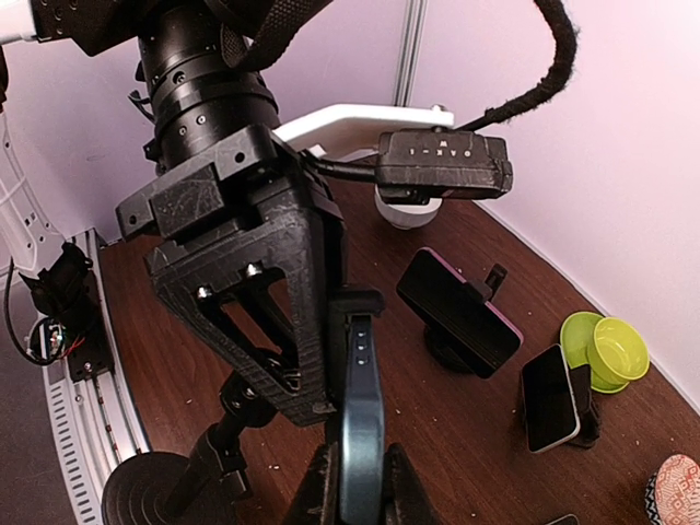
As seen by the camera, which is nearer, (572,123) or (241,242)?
(241,242)

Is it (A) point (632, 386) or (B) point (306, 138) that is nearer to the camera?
(B) point (306, 138)

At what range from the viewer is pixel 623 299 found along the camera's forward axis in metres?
0.544

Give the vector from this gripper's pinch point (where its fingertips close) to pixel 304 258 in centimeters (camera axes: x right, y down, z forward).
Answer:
(-1.8, -5.5, 2.6)

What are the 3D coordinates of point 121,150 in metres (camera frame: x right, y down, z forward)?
(-0.407, -0.191, 0.540)

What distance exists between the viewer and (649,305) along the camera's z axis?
0.504 meters

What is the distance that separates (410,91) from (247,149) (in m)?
0.814

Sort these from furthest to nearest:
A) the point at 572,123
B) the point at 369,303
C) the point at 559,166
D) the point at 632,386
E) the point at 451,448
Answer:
the point at 559,166, the point at 572,123, the point at 632,386, the point at 451,448, the point at 369,303

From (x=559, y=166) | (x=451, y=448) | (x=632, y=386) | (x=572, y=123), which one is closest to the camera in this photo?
(x=451, y=448)

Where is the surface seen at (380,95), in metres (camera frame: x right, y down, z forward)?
(0.057, -0.384, 0.809)

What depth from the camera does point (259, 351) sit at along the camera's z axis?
0.136m

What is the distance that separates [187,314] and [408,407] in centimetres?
37.3

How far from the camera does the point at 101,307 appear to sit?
474 millimetres

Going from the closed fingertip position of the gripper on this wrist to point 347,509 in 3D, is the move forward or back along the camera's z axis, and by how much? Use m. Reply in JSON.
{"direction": "back", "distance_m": 0.031}

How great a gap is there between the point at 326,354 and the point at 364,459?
6.6 cm

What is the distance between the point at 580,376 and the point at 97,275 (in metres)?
0.728

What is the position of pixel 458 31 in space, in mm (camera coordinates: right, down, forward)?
(209, -462, 633)

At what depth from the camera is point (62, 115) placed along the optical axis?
1.423 feet

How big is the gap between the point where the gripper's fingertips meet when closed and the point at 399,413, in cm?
36.5

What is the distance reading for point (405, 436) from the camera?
0.407 m

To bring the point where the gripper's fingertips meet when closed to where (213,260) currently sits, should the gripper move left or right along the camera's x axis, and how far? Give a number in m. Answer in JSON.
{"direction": "left", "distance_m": 0.049}

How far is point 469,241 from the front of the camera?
0.660 m

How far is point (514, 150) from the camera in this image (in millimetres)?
647

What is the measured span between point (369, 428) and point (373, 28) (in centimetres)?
79.7

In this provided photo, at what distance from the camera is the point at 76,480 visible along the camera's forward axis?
0.300 meters

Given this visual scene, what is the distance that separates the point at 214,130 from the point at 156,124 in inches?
1.35

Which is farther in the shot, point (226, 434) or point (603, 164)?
point (603, 164)
